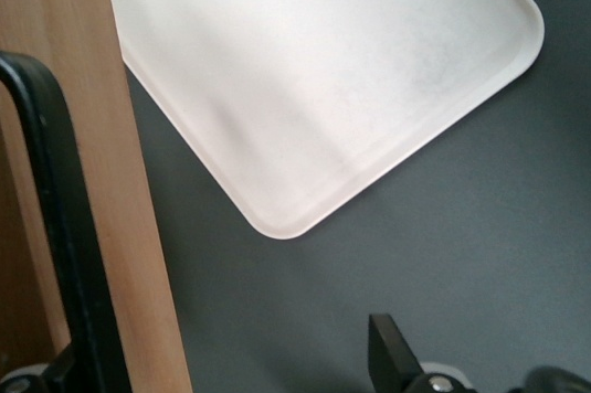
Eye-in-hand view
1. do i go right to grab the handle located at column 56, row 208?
no
